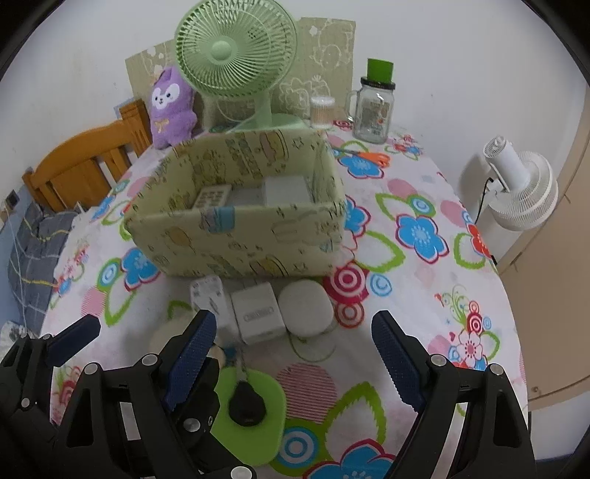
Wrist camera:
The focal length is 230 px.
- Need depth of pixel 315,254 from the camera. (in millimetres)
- Approx. 200 mm.
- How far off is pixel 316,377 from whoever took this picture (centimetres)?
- Approx. 17.6 cm.
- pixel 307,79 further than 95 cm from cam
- No.
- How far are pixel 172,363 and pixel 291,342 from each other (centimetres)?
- Approx. 14.1 cm.
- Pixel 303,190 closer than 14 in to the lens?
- Yes.
